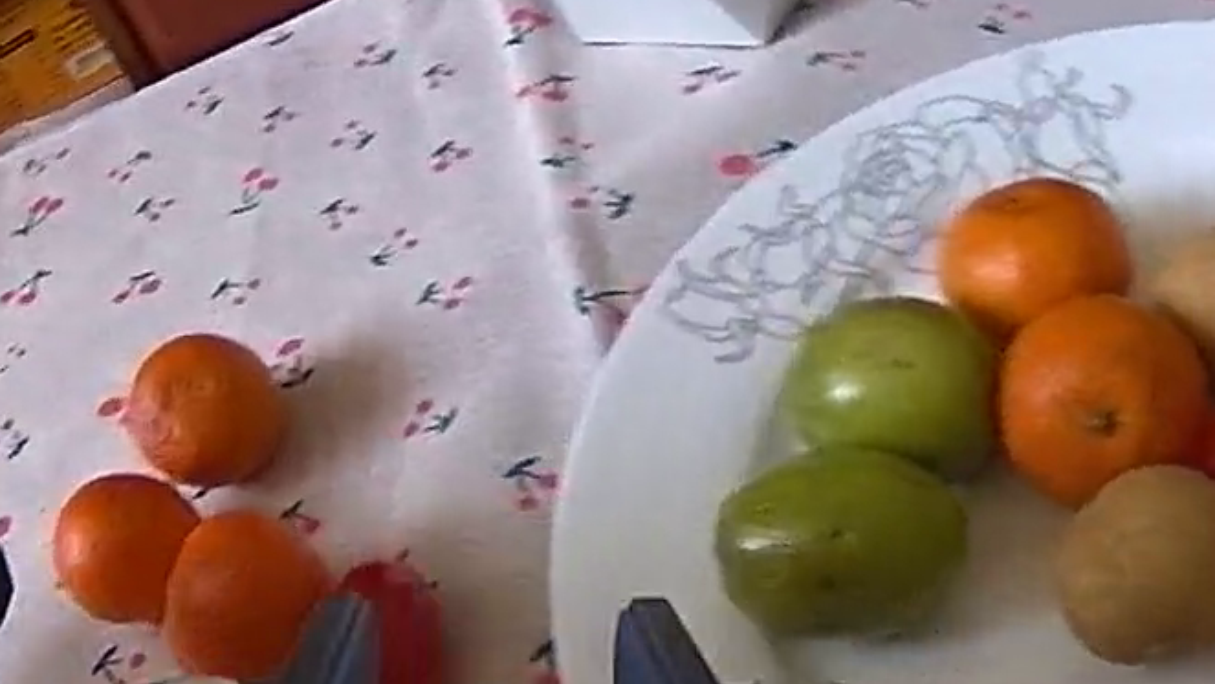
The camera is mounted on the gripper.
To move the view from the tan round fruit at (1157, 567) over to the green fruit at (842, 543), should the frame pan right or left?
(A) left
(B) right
A
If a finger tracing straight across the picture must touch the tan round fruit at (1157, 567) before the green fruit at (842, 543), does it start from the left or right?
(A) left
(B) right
B
